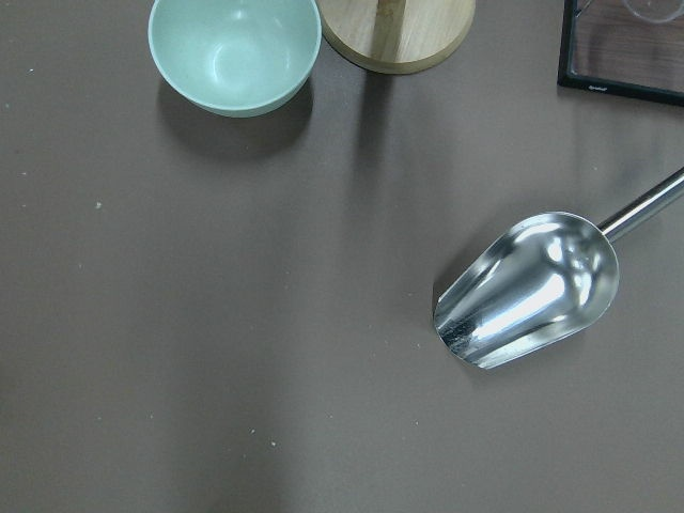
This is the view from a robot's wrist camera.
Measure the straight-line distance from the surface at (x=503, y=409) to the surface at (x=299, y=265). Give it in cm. 20.9
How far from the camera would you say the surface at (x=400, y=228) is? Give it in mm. 428
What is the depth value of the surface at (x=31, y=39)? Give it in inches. 17.2
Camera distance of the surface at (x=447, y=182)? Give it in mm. 436
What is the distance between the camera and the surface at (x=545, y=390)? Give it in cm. 41.5
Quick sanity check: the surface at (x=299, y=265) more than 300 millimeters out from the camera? yes
